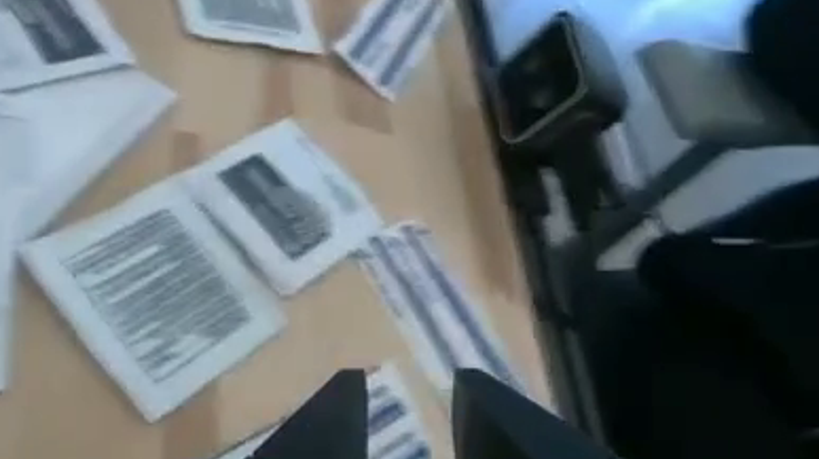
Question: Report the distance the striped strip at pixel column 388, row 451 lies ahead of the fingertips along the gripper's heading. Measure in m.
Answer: 0.080 metres.

